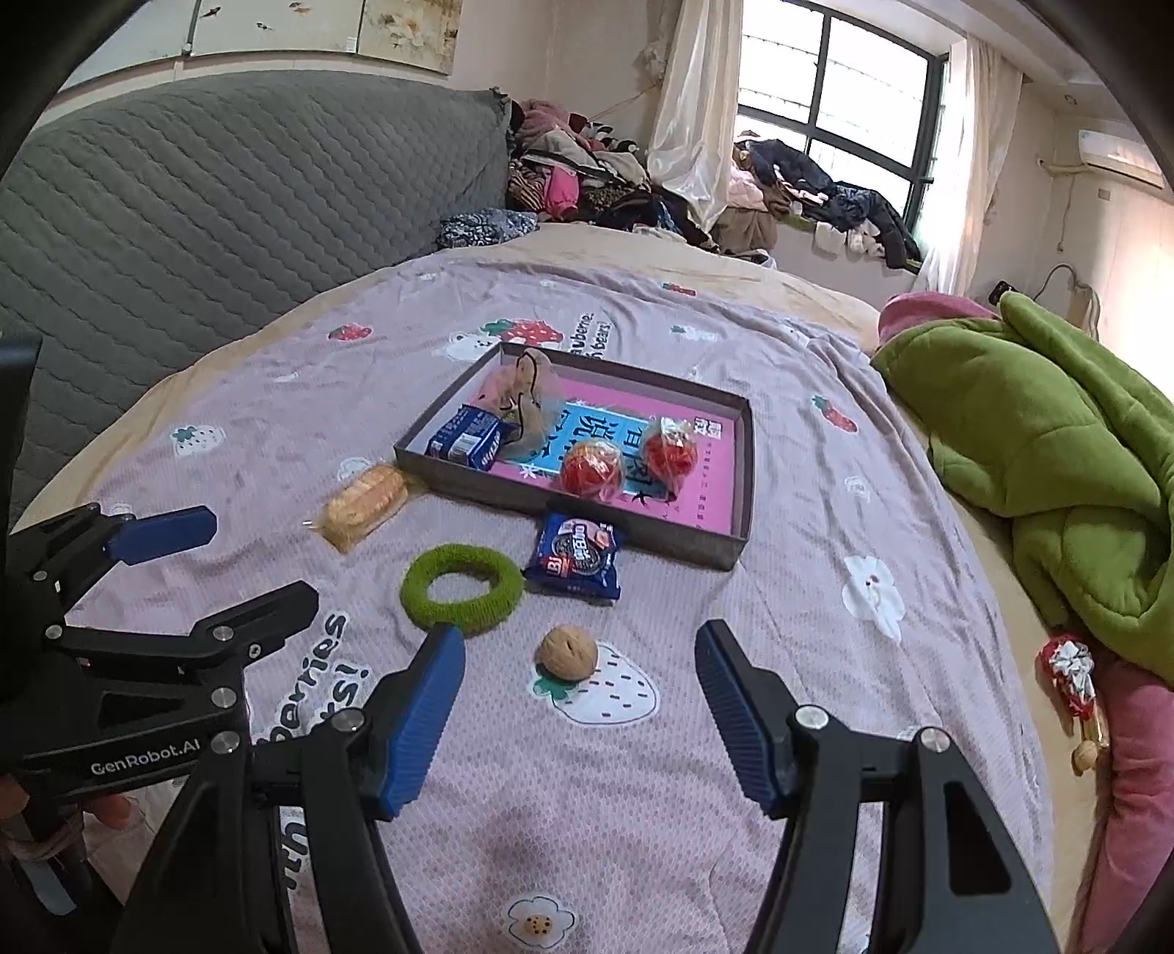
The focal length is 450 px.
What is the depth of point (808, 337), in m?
0.763
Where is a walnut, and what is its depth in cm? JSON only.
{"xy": [566, 652], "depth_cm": 24.7}
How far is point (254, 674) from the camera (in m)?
0.221
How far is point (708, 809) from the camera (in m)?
0.200
